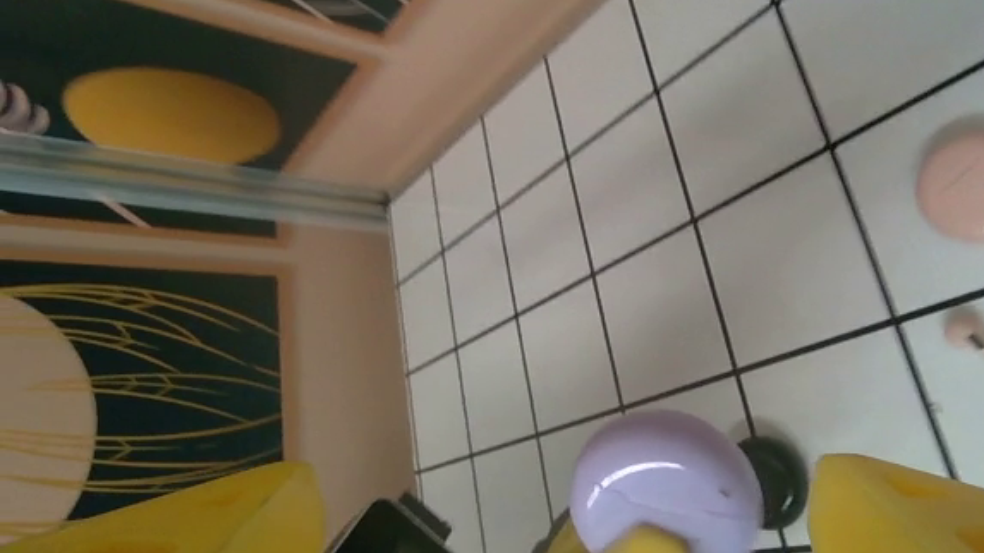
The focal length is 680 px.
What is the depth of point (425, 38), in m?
0.588
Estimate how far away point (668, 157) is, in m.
0.462
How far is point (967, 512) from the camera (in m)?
0.072
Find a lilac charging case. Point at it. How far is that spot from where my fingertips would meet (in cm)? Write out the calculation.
Where the fingertips would meet: at (564, 494), depth ≈ 9.3 cm
Lilac charging case: at (662, 469), depth ≈ 16.4 cm
Ahead = object depth − fingertip depth = 16.4 − 9.3 = 7.1 cm
Right of the fingertips ≈ 2.5 cm
Down from the fingertips ≈ 2.0 cm
Distance = √(ahead² + right² + down²) = √(7.1² + 2.5² + 2.0²) = 7.8 cm
